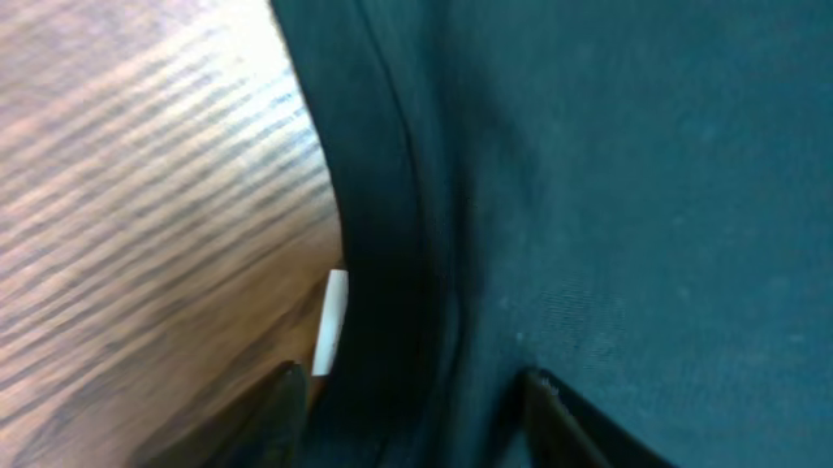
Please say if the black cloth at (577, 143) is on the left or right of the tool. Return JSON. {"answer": "right"}
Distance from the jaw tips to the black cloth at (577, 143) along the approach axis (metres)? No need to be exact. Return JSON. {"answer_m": 0.04}
